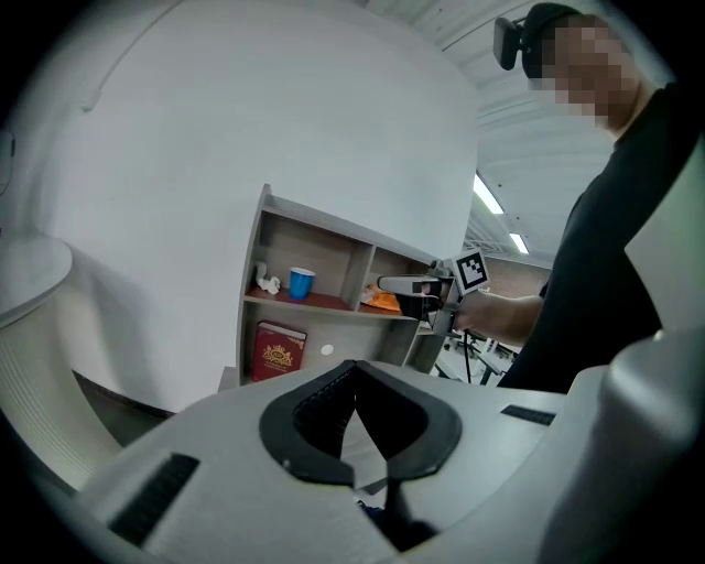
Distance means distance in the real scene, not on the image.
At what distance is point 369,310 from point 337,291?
0.451 ft

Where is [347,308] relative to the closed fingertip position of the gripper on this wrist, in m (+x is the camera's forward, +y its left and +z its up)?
(0.394, 0.024, -0.038)

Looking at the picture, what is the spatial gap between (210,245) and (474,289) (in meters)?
0.65

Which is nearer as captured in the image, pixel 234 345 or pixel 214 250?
pixel 214 250

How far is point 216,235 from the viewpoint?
397 millimetres

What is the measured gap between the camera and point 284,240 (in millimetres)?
488

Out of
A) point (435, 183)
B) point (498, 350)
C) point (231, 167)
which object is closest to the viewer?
point (231, 167)

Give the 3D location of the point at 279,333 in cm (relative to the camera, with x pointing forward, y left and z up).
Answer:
(46.4, 22.1, -16.3)

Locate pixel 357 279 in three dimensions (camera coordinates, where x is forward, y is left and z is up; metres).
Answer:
(0.514, -0.014, 0.000)

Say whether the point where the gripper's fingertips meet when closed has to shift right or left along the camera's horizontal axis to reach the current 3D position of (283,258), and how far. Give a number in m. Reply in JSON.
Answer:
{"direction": "left", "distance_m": 0.226}

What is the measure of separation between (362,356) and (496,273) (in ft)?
18.79

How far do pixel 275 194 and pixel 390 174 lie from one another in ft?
1.37

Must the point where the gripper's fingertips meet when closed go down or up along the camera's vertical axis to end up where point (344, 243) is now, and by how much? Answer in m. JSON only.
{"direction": "up", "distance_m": 0.176}

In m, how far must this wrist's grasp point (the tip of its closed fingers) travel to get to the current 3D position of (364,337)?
0.64

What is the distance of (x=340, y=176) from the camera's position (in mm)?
499

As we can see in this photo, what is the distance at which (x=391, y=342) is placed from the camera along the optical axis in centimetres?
75.1

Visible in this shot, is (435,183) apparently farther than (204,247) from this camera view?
Yes

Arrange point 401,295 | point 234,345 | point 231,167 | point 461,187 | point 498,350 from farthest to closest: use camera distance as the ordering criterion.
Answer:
point 498,350
point 461,187
point 234,345
point 231,167
point 401,295

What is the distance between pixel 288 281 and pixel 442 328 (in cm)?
45.3

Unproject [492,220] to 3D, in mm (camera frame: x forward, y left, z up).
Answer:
(2921, -3090, 1292)

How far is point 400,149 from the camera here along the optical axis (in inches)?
21.75

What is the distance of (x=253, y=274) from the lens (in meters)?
0.45

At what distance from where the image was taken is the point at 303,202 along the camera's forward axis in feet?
1.56

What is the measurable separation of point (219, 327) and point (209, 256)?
23.8 centimetres

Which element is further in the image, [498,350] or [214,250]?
[498,350]

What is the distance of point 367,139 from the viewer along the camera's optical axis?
0.49 metres

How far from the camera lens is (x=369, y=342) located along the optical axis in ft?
2.40
